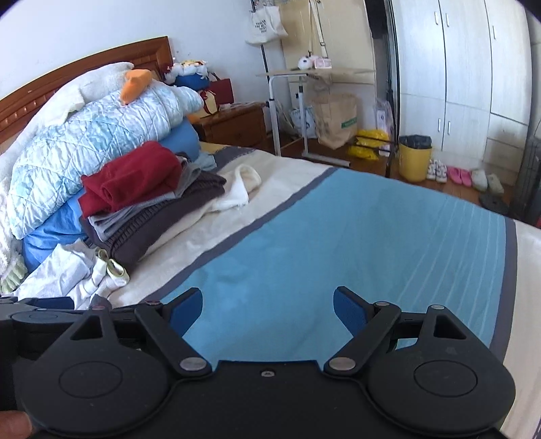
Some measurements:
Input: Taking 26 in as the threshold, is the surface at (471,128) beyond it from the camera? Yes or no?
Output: yes
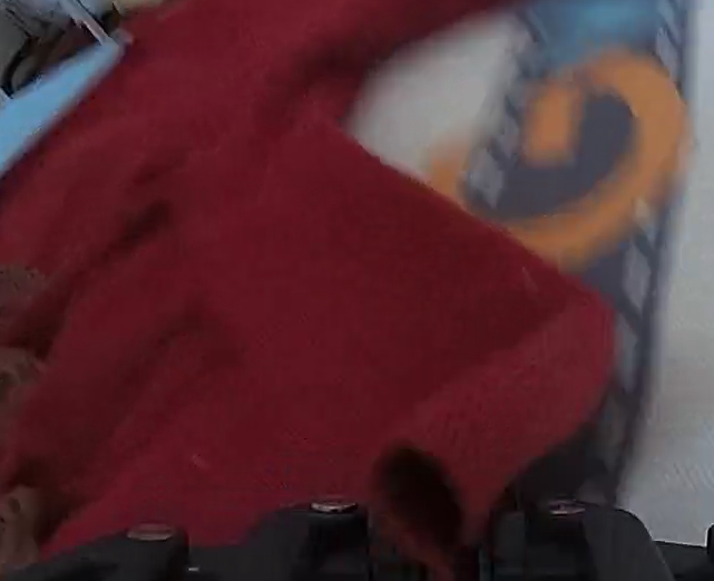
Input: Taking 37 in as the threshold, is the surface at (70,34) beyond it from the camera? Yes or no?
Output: yes
